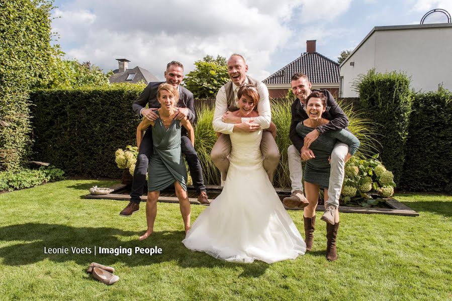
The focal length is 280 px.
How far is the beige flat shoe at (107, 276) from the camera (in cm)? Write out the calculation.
Edge pixels: (92, 268), (118, 280)
Real span parallel to the image plane ~ 27.5 cm
Span in the image = sqrt((118 - 92)**2 + (280 - 268)**2) = 29 px
Distance = focal length * real span / span in the image = 280 * 27.5 / 29 = 265.5 cm
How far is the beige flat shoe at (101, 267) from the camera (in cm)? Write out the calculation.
Edge pixels: (86, 269), (114, 269)
Real span parallel to the image plane ~ 27.5 cm
Span in the image = 114 - 86 = 28 px
Distance = focal length * real span / span in the image = 280 * 27.5 / 28 = 275.0 cm
